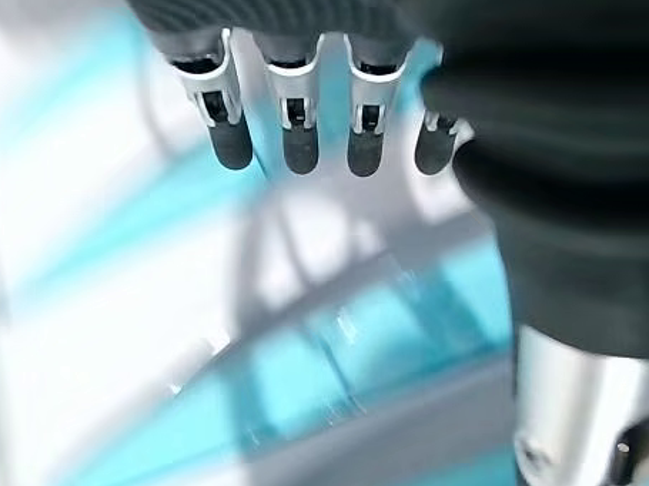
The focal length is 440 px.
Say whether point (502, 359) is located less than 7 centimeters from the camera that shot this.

No

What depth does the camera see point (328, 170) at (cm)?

17.5

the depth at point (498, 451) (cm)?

12.5

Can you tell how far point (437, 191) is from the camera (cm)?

15.9

